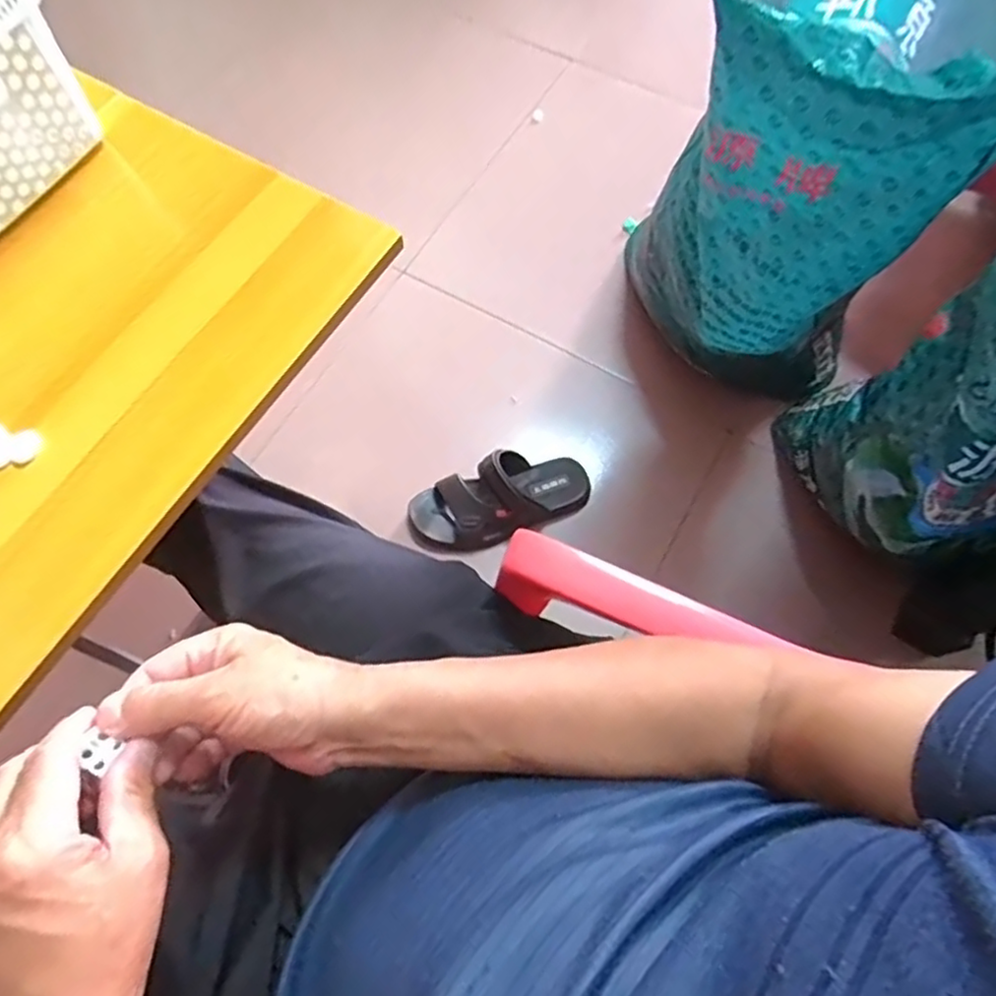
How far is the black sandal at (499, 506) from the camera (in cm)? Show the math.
Endpoints: (411, 532), (583, 467)
Physical size ≈ 25.9 cm
Apparent size = √((583 - 411)² + (532 - 467)²) = 184 px
Focal length ≈ 660 px
Distance = focal length · physical size / apparent size = 660 · 25.9 / 184 = 92.9 cm
